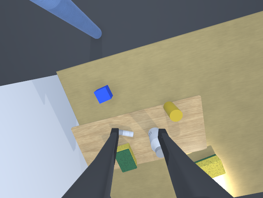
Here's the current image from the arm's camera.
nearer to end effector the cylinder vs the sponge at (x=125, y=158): cylinder
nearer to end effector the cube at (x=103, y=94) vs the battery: cube
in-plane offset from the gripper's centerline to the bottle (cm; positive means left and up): -7, -16
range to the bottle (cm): 39
